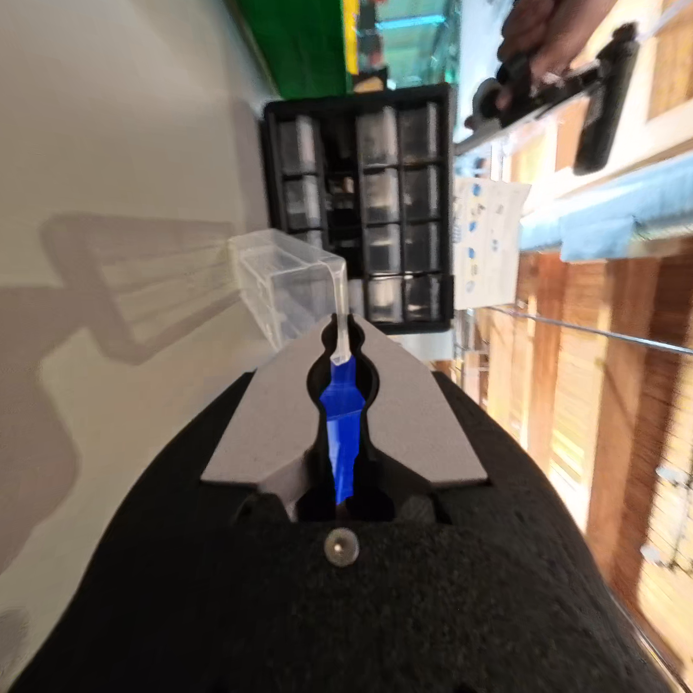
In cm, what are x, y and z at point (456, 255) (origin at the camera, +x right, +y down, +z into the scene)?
(24.6, -20.6, 65.3)

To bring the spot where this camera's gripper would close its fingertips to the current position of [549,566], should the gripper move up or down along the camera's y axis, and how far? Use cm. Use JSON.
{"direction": "down", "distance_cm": 5.3}

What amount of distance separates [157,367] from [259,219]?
0.219 meters

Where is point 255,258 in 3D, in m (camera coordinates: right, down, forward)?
(-0.055, -0.052, 0.174)

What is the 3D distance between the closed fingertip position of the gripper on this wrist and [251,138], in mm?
270

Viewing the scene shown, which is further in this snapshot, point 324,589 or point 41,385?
point 41,385

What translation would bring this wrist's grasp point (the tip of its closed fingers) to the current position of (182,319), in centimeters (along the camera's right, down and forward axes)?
(-9.5, 0.0, 1.9)

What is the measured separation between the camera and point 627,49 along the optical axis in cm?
28.8

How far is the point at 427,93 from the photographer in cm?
30.4

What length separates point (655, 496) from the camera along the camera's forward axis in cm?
284.9

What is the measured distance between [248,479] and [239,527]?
0.012 metres

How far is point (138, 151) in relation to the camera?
0.470 ft

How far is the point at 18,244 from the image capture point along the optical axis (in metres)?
0.091

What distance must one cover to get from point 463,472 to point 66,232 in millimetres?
152

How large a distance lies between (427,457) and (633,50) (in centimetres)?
47.0

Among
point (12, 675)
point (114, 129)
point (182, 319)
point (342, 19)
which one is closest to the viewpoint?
point (12, 675)

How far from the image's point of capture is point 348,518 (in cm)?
35.8

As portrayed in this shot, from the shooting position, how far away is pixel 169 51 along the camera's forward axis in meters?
0.172

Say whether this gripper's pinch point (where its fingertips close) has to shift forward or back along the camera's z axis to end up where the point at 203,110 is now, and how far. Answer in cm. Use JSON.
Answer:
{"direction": "forward", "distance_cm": 5.6}

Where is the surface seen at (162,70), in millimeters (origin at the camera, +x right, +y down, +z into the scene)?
(-105, -157, 166)

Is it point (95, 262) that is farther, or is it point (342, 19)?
point (342, 19)

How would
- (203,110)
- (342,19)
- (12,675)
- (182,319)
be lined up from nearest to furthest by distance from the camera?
(12,675)
(182,319)
(203,110)
(342,19)

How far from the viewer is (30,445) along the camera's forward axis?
9.1cm

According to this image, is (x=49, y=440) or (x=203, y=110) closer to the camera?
(x=49, y=440)

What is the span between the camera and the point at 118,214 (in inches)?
5.12

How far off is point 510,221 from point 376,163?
530 mm

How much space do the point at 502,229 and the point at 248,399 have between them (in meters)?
0.796
